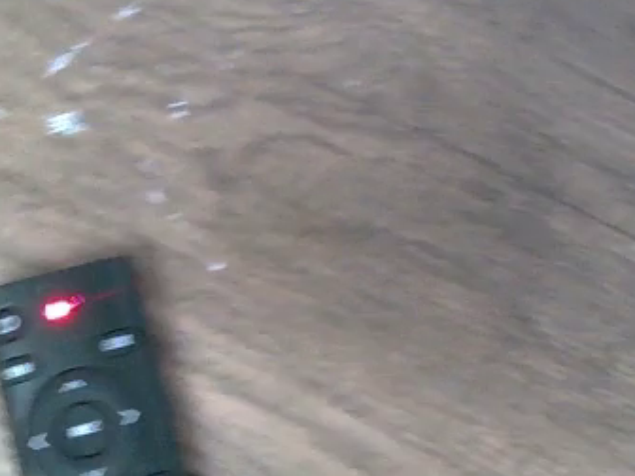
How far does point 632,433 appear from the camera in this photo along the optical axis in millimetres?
207

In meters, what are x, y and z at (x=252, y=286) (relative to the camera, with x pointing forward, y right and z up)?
(0.202, -0.018, -0.013)

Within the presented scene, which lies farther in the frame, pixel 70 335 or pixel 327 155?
pixel 327 155

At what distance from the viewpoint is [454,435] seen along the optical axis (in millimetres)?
202

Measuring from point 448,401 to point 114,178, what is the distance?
0.363 ft

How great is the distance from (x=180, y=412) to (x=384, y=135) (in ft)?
0.31

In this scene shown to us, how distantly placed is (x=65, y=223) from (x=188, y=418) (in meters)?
0.06

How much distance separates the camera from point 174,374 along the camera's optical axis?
19.6 centimetres

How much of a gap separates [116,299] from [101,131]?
0.05 m

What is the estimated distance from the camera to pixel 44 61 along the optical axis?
0.673 ft

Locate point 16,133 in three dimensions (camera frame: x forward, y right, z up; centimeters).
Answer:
(20.1, -8.2, 2.9)

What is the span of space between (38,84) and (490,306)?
14.1 centimetres

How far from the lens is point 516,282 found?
0.21 meters

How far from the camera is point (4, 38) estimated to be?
0.20 m

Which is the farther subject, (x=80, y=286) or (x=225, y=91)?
(x=225, y=91)

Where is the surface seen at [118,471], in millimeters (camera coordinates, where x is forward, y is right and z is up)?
(178, -48, -57)

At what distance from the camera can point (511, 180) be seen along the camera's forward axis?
8.45 inches

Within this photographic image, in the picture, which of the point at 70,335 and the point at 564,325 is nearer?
the point at 70,335

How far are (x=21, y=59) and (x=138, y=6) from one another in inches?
1.40

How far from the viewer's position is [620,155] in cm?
21.9

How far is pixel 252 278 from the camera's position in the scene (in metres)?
0.20
